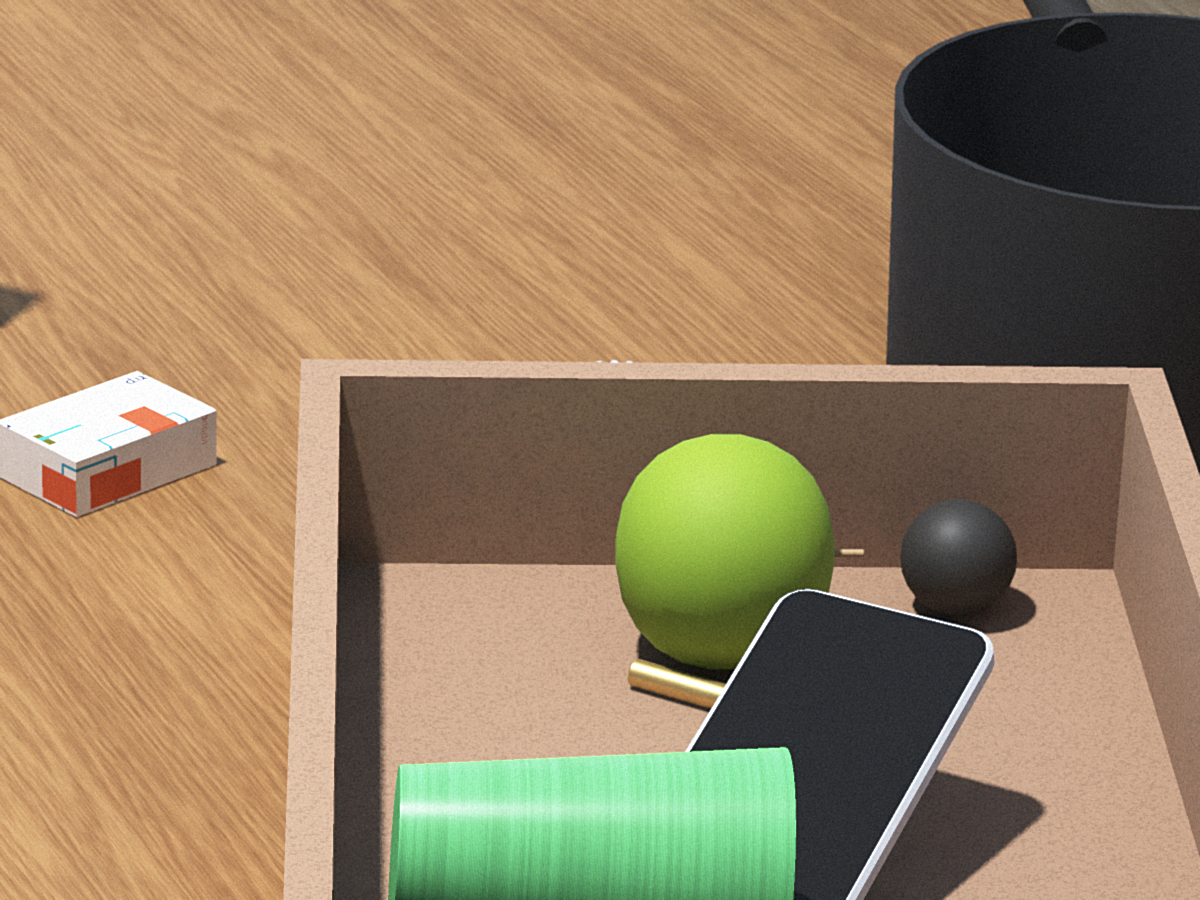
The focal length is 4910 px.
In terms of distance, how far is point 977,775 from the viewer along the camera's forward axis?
159.5cm

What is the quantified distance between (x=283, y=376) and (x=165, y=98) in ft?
0.958

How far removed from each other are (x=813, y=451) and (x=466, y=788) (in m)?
0.328

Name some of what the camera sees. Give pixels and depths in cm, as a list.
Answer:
- ball (958, 557): 167.3 cm

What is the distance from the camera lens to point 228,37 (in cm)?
219.0

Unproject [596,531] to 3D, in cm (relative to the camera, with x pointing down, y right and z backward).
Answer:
(2.8, -0.1, -171.8)

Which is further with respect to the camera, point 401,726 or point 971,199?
point 971,199

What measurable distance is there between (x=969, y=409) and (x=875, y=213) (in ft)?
1.103

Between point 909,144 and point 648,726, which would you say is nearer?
point 648,726

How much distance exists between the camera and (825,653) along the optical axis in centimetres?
155.5

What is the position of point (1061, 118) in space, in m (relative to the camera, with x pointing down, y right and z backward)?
(-0.130, 0.181, -1.932)

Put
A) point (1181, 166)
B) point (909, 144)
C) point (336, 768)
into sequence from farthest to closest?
point (1181, 166)
point (909, 144)
point (336, 768)

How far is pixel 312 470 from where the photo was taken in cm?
162.0

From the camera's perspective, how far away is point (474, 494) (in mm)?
1710

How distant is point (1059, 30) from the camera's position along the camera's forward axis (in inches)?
75.44

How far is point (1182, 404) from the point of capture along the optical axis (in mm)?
1777

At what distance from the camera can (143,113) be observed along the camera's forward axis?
2.105 m

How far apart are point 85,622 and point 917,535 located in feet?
0.938
